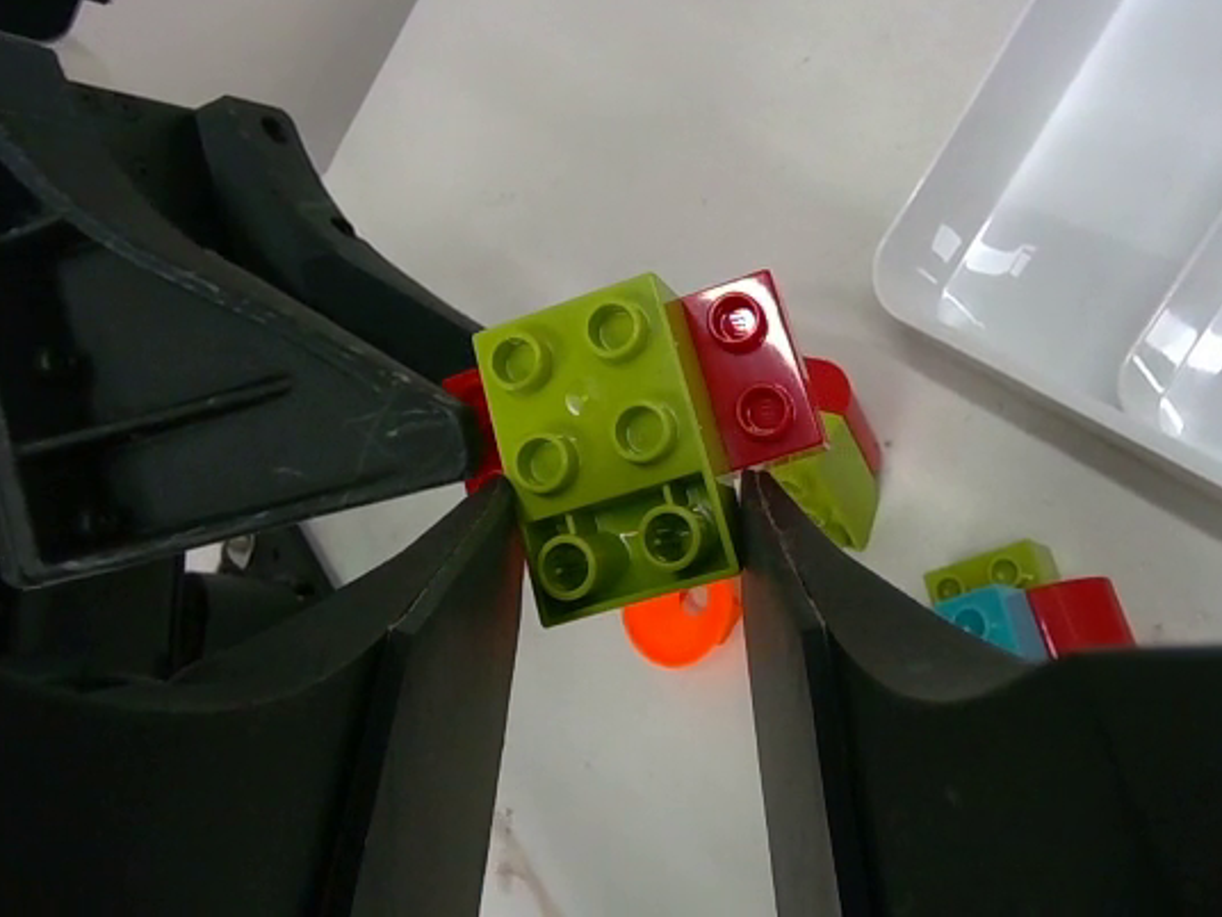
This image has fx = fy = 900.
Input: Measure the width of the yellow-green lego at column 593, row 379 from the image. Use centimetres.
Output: ~3.2 centimetres.
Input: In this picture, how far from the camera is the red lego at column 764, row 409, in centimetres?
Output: ~14.5 centimetres.
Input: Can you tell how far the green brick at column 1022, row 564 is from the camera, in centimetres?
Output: ~23.5 centimetres.
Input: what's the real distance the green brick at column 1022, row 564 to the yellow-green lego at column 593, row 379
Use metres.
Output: ~0.152 metres.
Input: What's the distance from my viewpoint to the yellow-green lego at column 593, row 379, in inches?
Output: ~5.4 inches.
